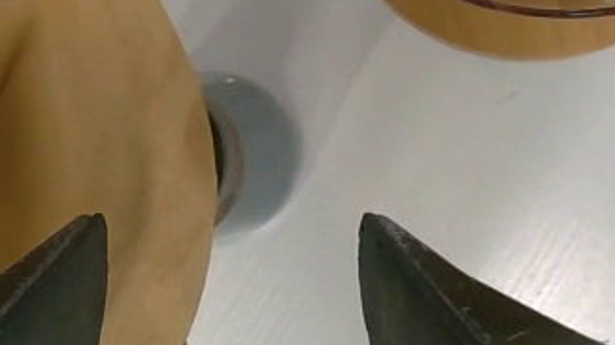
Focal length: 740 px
From the hand's current position, the brown paper coffee filter near (46, 108) is to the left.
Along where the gripper points, the separation between its tips and the brown paper coffee filter near (46, 108) is 3.6 centimetres.
